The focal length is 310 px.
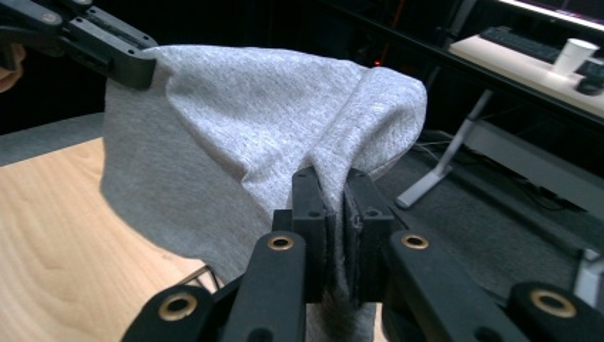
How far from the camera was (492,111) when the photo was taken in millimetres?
1498

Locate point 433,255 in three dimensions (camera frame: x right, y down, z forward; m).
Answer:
(0.028, 0.018, 0.065)

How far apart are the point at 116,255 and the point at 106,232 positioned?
4.1cm

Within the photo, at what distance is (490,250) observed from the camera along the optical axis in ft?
4.53

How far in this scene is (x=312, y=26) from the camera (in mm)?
1565

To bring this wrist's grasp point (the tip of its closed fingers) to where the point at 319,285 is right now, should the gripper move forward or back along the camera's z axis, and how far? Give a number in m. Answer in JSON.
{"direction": "back", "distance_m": 0.031}

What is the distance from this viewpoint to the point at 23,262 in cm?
36.1

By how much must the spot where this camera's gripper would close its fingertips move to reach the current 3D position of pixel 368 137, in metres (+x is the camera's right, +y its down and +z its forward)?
(0.017, -0.019, 0.007)

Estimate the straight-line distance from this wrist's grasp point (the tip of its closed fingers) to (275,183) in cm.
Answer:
5.0

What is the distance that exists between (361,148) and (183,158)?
0.12 metres

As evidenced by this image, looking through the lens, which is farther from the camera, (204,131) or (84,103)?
(84,103)

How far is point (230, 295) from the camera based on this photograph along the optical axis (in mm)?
66

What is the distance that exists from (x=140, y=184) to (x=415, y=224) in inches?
54.63

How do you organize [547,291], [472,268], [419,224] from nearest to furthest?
[547,291] → [472,268] → [419,224]

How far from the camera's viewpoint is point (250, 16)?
146.6cm

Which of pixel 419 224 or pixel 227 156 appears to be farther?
pixel 419 224

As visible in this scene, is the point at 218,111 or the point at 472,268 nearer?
the point at 218,111

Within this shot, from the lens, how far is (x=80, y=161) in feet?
1.60

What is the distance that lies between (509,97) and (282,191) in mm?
919

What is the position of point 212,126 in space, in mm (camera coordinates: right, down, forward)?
(-51, -26, 179)

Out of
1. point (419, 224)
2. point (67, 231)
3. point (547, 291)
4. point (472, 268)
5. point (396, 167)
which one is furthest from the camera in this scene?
point (396, 167)

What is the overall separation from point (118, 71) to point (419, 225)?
56.15 inches

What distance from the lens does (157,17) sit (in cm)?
129.9

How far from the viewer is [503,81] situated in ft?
2.74

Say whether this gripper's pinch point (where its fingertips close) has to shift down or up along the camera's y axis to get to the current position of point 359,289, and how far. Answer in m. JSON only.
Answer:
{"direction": "down", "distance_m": 0.025}

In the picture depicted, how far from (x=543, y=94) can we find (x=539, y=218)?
109.1 centimetres

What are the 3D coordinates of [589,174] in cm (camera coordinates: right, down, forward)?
(118.6, 1.6, 126.8)
